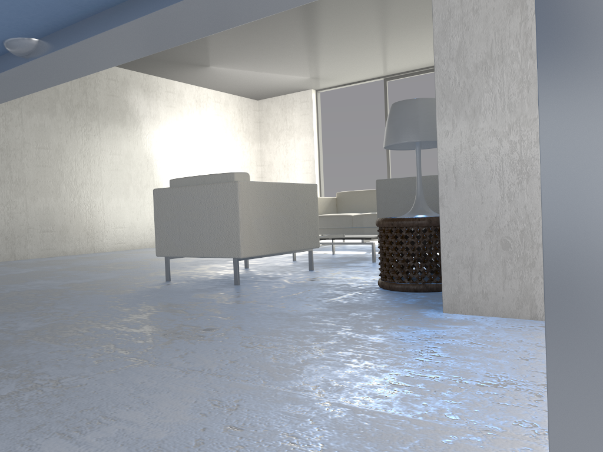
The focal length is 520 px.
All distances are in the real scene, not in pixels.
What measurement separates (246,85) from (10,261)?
4390 millimetres

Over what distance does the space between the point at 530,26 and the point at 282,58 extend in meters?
5.62

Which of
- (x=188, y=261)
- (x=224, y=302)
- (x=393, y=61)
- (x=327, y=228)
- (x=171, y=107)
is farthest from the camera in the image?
(x=171, y=107)

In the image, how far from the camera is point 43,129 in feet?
20.5

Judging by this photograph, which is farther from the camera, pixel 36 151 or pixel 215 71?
pixel 215 71

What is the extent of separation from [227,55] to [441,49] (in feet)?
17.5

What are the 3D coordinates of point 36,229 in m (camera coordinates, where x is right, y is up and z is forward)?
(-3.12, -0.04, 6.16)

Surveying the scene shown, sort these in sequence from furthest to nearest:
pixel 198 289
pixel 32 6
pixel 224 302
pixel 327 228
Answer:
pixel 327 228 > pixel 198 289 > pixel 224 302 > pixel 32 6

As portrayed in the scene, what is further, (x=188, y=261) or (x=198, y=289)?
(x=188, y=261)

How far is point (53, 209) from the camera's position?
634cm

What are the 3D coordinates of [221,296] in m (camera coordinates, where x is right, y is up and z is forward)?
(-0.40, -0.35, 2.57)

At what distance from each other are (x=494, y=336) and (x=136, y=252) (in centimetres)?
557

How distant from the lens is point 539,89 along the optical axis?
535mm

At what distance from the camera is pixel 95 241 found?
22.2 ft

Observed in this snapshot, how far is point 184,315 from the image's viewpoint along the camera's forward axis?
211 cm

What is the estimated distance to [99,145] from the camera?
6864 millimetres

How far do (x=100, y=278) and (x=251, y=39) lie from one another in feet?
12.2

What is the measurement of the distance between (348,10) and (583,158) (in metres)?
5.40

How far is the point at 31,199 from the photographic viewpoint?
6121 mm

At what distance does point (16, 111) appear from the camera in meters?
6.00

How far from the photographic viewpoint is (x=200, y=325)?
1.89 meters

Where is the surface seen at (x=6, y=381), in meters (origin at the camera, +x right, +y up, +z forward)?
(-0.74, -0.39, 1.31)

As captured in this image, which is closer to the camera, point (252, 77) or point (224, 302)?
point (224, 302)
